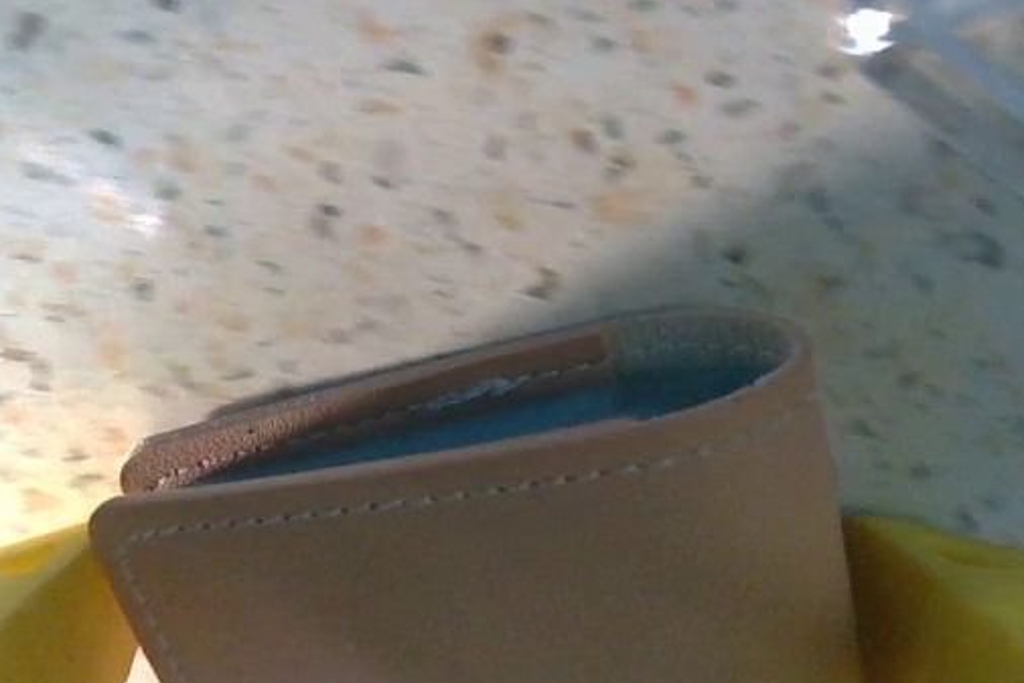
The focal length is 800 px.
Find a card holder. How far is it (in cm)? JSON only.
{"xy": [558, 536], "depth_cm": 6.9}
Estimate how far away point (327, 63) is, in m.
0.079
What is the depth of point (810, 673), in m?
0.075
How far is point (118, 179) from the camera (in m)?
0.085
